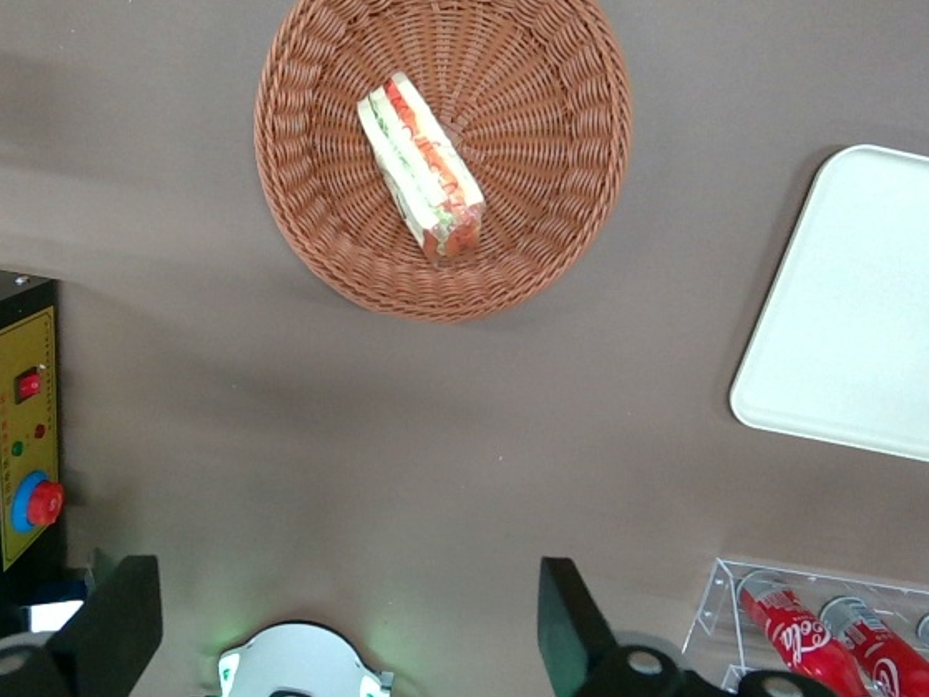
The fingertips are 44.7 cm off the table.
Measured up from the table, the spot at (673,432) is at 0.0 cm.
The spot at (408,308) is 5.3 cm above the table.
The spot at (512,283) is 3.7 cm above the table.
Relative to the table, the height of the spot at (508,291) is 4.3 cm.
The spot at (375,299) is 5.4 cm above the table.
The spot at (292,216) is 4.8 cm above the table.
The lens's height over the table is 58.4 cm.
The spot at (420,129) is 8.0 cm above the table.
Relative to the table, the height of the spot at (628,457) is 0.0 cm.
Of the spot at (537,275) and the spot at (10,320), the spot at (10,320) is higher.
